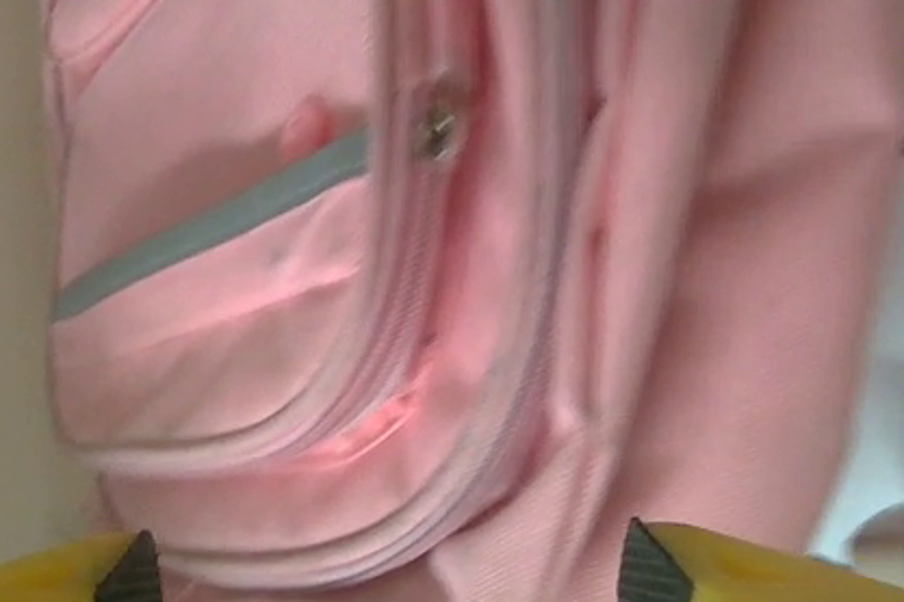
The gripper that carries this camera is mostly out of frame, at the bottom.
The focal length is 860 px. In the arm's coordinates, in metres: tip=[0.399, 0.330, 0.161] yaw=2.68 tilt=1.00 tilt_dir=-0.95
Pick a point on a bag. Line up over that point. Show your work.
Bag: at (480, 161)
Going straight down, the gripper lands at: (778, 444)
Error right in the picture ~ -0.046 m
Error up in the picture ~ 0.048 m
Picture right, in the arm's axes = (cos(yaw), sin(yaw)) = (cos(2.68), sin(2.68)) = (-0.895, 0.445)
Picture up, in the arm's axes = (-sin(yaw), cos(yaw)) = (-0.445, -0.895)
Move = error right * picture right + error up * picture up = -0.046 * (-0.895, 0.445) + 0.048 * (-0.445, -0.895) = (0.020, -0.063) m
Goal = tip + move = (0.399, 0.330) + (0.020, -0.063) = (0.419, 0.267) m
Distance to move = sqrt(0.020**2 + (-0.063)**2) = 0.066 m
Already lined up (within 0.02 m)? 0.066 >= 0.02, so no
